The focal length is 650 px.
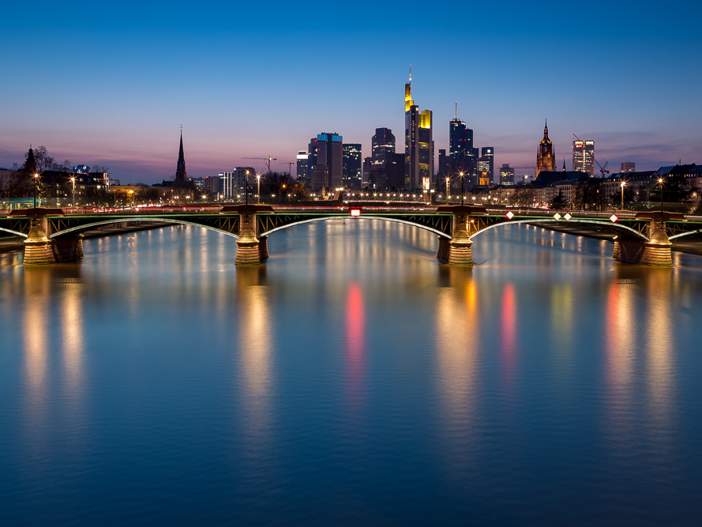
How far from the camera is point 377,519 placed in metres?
15.4

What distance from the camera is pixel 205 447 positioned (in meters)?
19.3

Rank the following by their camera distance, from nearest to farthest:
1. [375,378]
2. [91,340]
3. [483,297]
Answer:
[375,378]
[91,340]
[483,297]

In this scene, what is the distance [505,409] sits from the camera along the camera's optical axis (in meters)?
22.8

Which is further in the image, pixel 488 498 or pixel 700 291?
pixel 700 291

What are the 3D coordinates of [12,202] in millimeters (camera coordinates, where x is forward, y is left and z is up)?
(76153, 39874, 7153)

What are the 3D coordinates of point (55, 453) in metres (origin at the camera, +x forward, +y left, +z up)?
(18.94, 8.65, -5.55)

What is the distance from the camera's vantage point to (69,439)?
19974mm

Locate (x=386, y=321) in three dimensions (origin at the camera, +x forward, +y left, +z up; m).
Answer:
(39.00, -2.15, -3.48)

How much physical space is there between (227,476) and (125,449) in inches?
147

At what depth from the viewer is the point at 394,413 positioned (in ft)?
73.5

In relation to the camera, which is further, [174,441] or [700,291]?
[700,291]

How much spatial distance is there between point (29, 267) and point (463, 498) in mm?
59039

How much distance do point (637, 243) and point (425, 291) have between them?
3087 cm

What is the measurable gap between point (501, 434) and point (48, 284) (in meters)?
44.4

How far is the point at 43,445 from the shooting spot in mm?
19506

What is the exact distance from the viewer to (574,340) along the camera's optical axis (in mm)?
33867

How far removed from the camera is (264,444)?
19689mm

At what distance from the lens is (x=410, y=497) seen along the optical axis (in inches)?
644

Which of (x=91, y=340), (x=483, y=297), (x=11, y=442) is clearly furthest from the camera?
(x=483, y=297)

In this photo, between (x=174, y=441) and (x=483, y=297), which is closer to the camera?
(x=174, y=441)

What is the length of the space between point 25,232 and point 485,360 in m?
55.5

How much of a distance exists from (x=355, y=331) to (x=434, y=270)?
29534 millimetres
